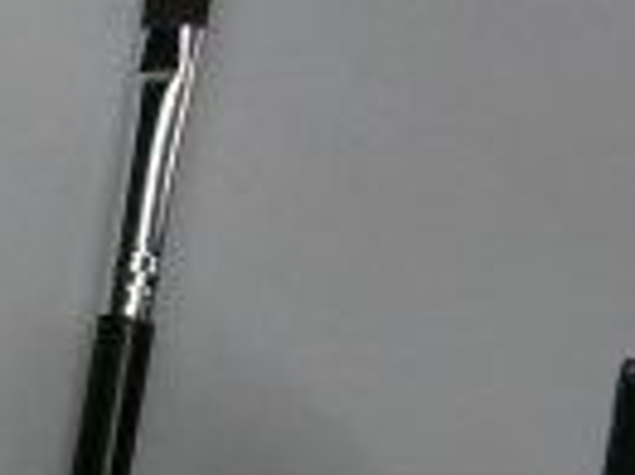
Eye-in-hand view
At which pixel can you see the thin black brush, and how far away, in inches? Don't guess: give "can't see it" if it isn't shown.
(104, 424), 5.2 in
